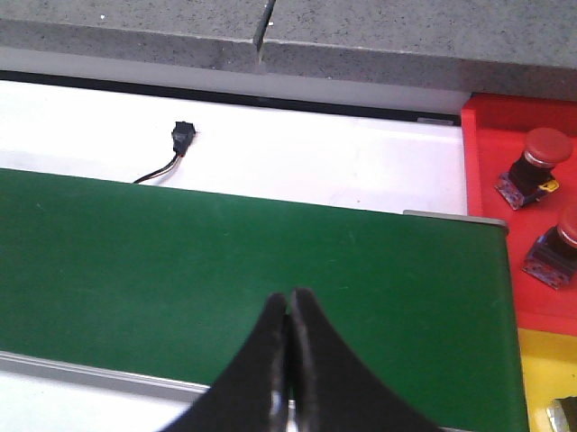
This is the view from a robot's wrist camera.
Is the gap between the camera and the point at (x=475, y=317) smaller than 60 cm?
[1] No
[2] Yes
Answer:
2
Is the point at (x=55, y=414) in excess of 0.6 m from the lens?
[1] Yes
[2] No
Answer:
2
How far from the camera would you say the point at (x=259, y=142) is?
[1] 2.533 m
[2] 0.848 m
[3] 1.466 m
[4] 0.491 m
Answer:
4
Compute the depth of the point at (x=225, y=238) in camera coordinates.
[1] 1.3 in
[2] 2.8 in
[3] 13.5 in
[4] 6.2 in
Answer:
3
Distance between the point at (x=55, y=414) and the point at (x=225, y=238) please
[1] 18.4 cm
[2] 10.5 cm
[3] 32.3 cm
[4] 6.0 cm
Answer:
1
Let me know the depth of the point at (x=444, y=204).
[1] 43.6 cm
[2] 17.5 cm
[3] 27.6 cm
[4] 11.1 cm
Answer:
1
